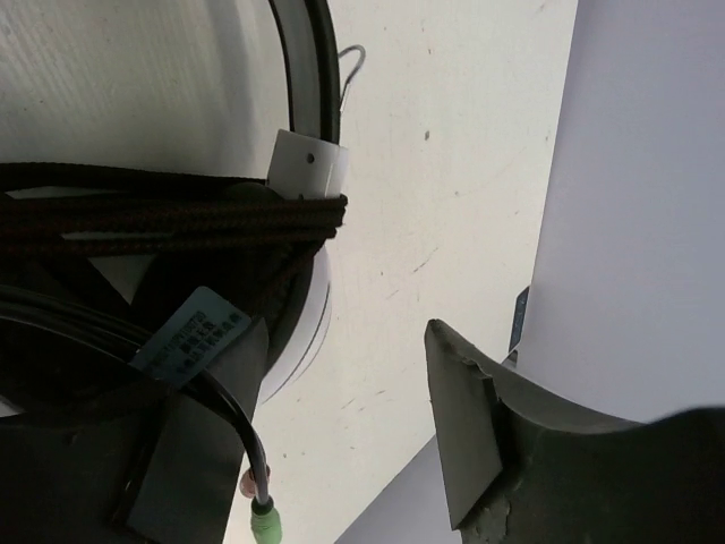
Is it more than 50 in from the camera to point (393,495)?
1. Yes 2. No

2. No

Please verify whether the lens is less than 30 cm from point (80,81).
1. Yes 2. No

1. Yes

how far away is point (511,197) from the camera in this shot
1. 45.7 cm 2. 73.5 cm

1. 45.7 cm

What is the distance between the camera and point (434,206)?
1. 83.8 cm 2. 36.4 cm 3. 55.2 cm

2. 36.4 cm

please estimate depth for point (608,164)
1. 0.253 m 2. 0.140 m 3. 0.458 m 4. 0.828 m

3. 0.458 m

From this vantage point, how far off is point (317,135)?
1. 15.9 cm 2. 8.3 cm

1. 15.9 cm

